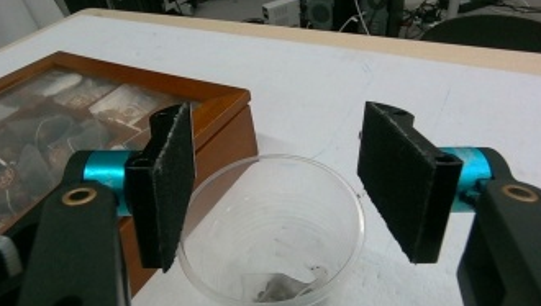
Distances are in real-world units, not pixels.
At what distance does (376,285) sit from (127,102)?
0.233 meters

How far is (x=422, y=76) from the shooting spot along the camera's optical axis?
14.11 inches

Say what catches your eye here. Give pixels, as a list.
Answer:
- clear plastic cup (271, 241)

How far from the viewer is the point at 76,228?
60 millimetres

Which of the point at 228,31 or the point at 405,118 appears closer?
the point at 405,118

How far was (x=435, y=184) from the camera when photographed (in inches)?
3.03

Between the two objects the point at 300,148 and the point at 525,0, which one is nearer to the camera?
the point at 300,148

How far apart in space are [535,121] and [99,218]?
1.088 feet

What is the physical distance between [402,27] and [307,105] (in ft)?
5.607

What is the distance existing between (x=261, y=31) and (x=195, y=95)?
281 mm

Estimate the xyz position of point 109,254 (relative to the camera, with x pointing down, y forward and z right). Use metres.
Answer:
(0.016, 0.056, -0.026)

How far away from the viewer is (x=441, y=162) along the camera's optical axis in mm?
76

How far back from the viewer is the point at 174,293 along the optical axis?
0.703ft

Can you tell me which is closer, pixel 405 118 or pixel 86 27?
pixel 405 118

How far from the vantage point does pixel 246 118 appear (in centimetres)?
27.0

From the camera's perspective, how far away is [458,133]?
0.956 ft

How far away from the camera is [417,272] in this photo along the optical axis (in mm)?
208

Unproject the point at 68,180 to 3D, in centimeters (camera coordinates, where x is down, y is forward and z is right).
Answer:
(0.6, 7.8, -4.6)
